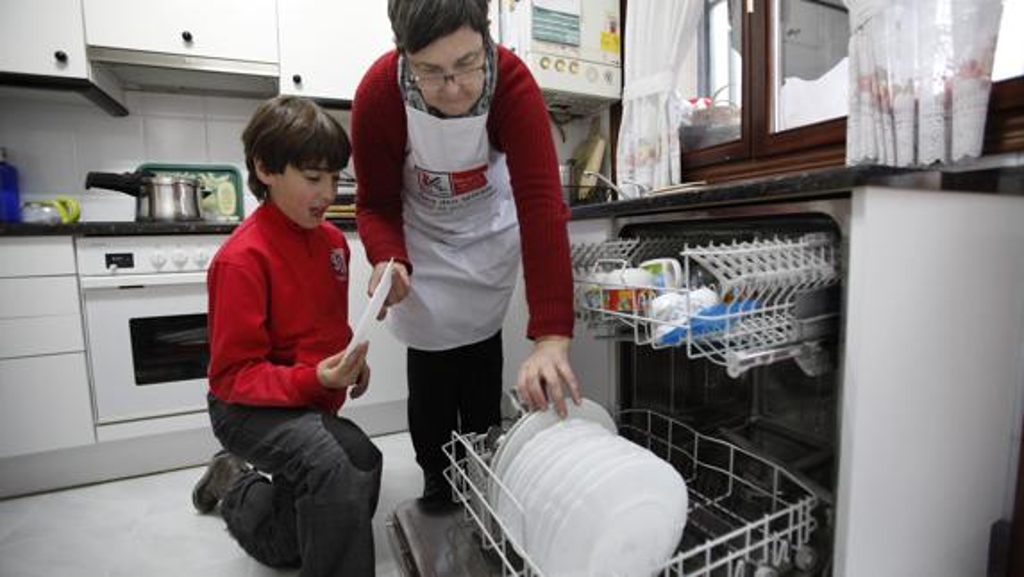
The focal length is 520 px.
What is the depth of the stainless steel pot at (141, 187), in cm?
176.1
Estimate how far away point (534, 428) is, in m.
0.711
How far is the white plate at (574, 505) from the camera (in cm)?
62.0
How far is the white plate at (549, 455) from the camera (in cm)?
65.3
